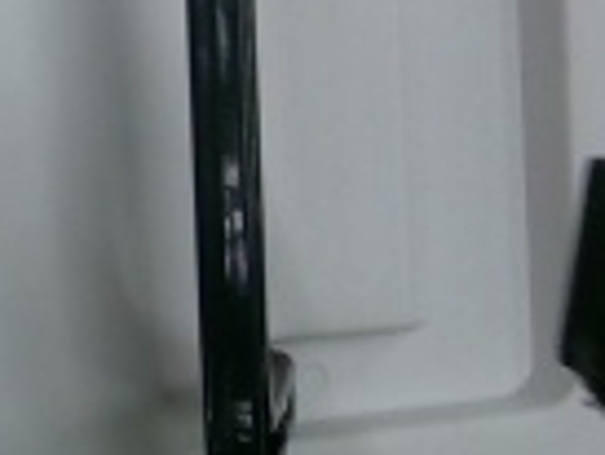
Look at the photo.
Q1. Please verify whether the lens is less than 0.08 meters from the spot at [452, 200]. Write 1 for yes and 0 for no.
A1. 0

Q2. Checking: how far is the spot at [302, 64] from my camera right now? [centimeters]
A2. 15.5 centimeters

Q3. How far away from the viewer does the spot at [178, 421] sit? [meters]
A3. 0.146 meters

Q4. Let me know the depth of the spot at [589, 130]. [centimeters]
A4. 17.6 centimeters

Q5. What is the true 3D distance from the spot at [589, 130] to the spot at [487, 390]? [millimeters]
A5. 48 millimeters

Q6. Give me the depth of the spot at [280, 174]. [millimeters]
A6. 154 millimeters

